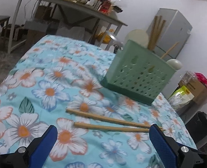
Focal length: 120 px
Operator: Estimate how far from the lens the long cluttered table at (73,6) is. Roughly is fine. Answer in a sentence.
Robot: The distance between the camera and the long cluttered table at (73,6) comes out to 873mm.
Operator: Please verify whether the lens is less than 80mm from the floral tablecloth at (50,91). Write 1 for yes and 0 for no.
Robot: 0
Operator: the depth at the grey fridge at (172,29)? Roughly is fine. Answer in a sentence.
Robot: The grey fridge at (172,29) has a depth from the camera of 1687mm.
Operator: For this image, determine the depth of the green perforated utensil holder at (138,74). Roughly is fine. Answer in a sentence.
Robot: The distance from the camera to the green perforated utensil holder at (138,74) is 286mm.
Operator: Is the spot at (195,69) nearer the camera than the spot at (141,19) is? Write 1 for yes and 0 for no.
Robot: 1
Operator: From where the camera is, is the spot at (52,154) the more distant one compared to the spot at (174,135)? Write 1 for yes and 0 for no.
Robot: 0
Operator: how far away is the spot at (40,130) from the camera in this shot
Roughly is fine. Answer in a sentence.
Robot: The estimated depth of the spot at (40,130) from the camera is 124mm.
